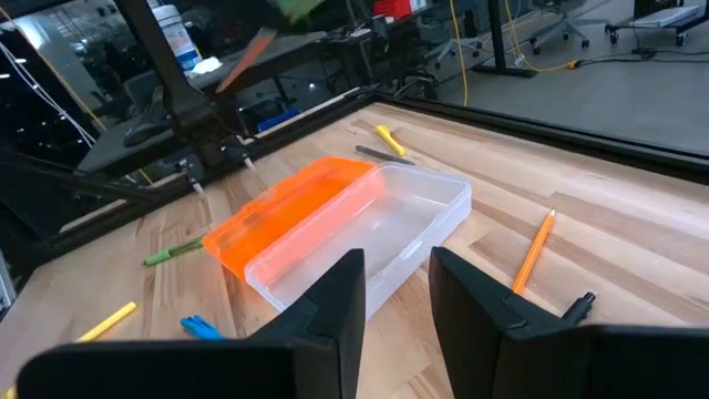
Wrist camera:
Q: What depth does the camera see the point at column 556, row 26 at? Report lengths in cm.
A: 353.5 centimetres
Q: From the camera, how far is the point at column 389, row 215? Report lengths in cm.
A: 41.6 centimetres
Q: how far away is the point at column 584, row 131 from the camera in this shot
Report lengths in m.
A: 0.403 metres
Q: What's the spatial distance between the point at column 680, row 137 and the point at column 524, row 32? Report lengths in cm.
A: 227.2 centimetres
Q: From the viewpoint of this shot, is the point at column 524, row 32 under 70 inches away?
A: no
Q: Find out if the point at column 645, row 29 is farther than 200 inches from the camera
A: no
